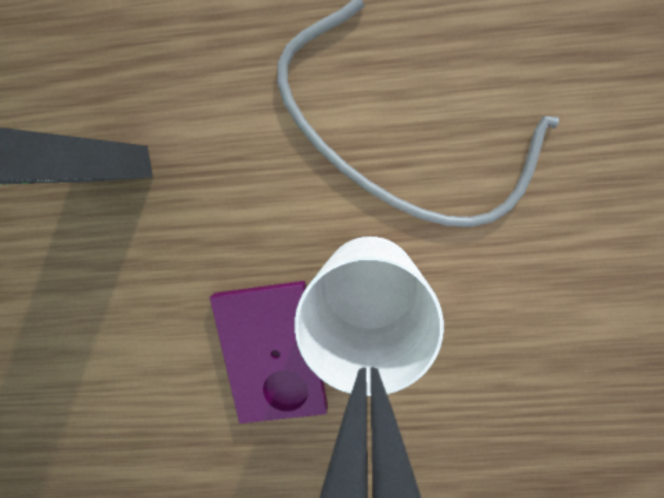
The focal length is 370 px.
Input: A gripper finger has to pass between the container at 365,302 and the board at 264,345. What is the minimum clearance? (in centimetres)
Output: 1 centimeter.
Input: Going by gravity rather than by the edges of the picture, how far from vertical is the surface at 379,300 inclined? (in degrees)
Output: 90 deg.
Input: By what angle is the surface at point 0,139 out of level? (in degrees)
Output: 90 deg.
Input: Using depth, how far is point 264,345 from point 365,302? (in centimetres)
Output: 7 centimeters.
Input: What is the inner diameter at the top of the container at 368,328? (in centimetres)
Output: 6 centimeters.
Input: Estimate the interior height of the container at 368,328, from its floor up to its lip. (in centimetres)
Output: 7 centimeters.
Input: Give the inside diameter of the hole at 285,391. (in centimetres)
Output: 3 centimeters.
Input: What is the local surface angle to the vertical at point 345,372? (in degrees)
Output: 3 deg.
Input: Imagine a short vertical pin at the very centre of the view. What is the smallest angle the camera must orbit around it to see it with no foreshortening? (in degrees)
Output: 77 deg.
